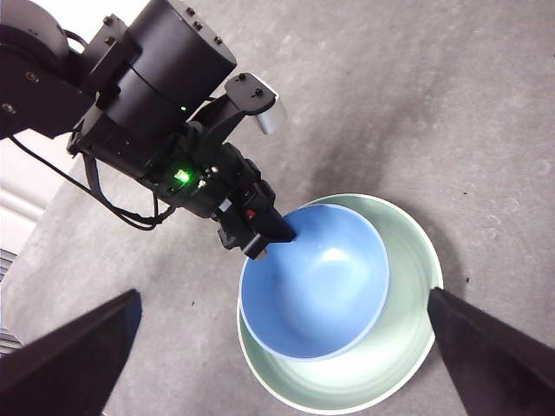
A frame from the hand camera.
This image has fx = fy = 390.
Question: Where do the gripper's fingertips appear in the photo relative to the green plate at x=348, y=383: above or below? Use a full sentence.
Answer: The gripper's fingertips appear above the green plate at x=348, y=383 in the photo.

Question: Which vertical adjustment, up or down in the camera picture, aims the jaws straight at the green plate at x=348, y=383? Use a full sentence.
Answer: In the camera picture, the vertical way to aim at the green plate is down.

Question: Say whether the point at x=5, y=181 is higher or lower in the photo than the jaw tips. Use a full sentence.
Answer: The point at x=5, y=181 is higher in the photo.

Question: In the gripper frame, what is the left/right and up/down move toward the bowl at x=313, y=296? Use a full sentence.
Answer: The alignment correction needed for the bowl at x=313, y=296 in the gripper's frame is 27 mm right and 143 mm down.

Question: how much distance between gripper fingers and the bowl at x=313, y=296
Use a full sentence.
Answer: Measured from the fingertips, the bowl at x=313, y=296 is 257 mm away.

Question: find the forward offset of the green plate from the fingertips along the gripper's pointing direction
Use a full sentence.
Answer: The remaining forward travel before the fingers are even with the green plate is 151 mm.

